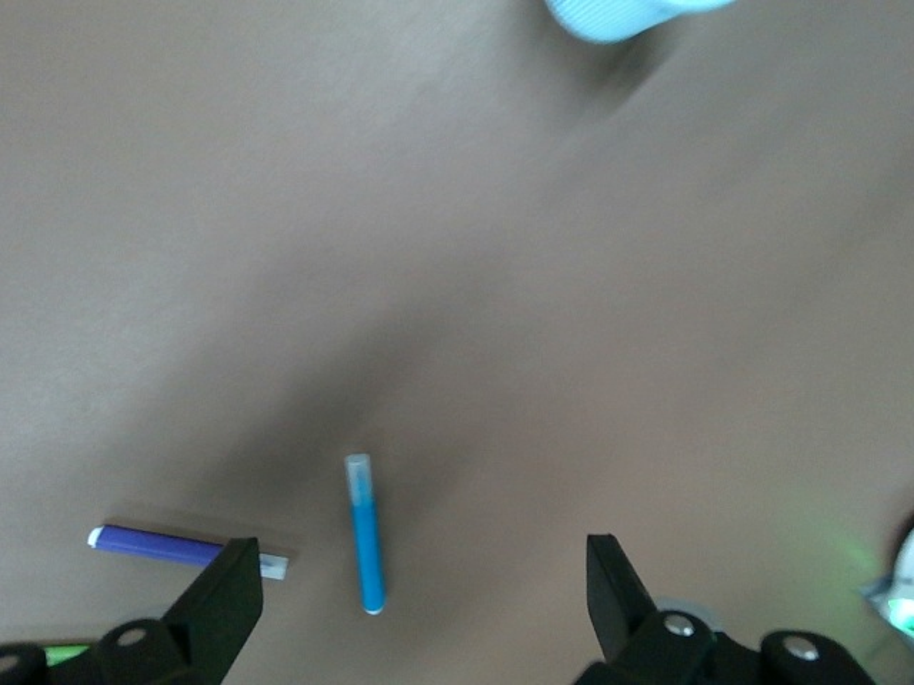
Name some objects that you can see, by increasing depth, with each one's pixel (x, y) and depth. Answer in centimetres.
purple marker: [110, 538]; 37.5 cm
light blue marker: [357, 465]; 38.4 cm

